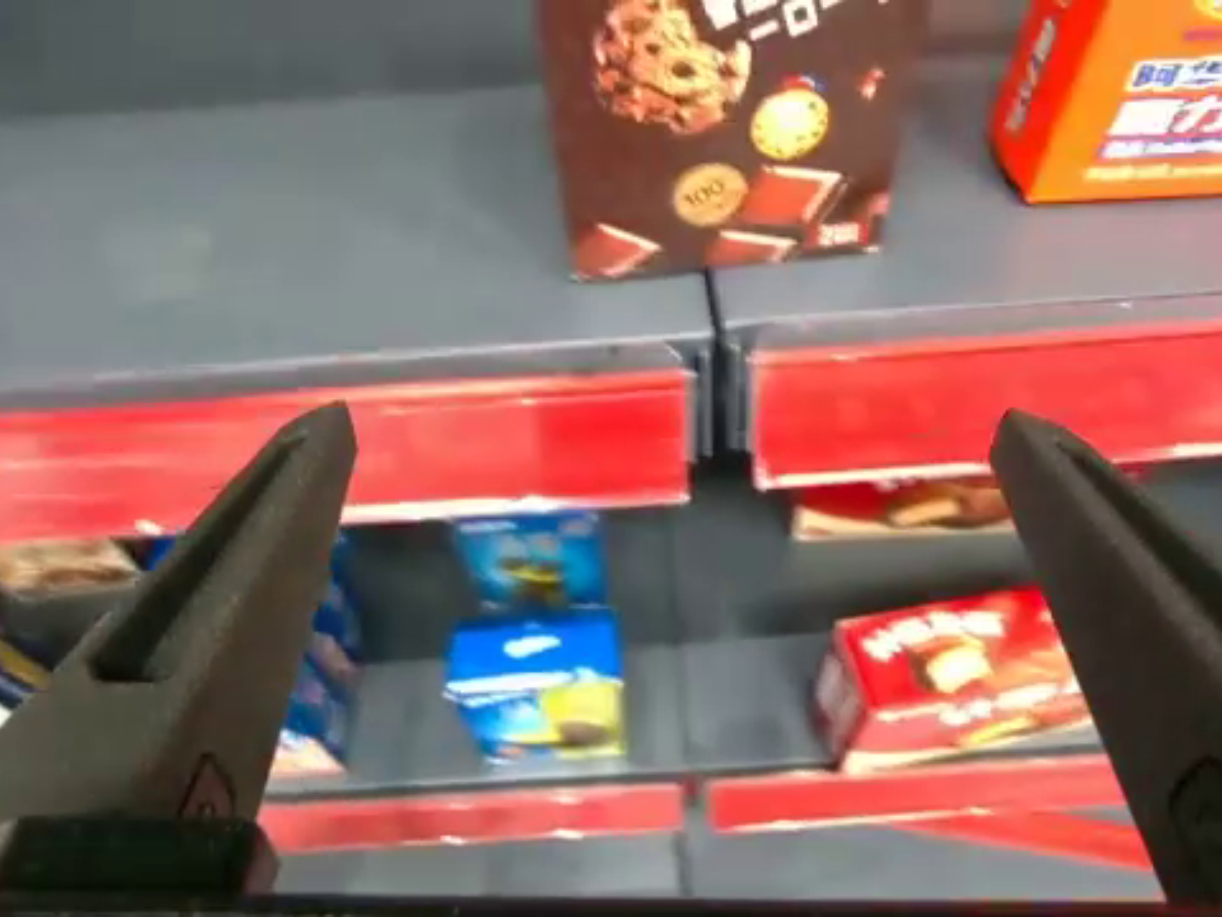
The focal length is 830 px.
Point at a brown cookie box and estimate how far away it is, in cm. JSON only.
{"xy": [729, 100], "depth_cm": 19.2}
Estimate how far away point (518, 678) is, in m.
0.45
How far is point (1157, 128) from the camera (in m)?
0.22
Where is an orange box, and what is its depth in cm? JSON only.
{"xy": [1174, 98], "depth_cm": 21.2}
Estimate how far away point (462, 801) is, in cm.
51.4
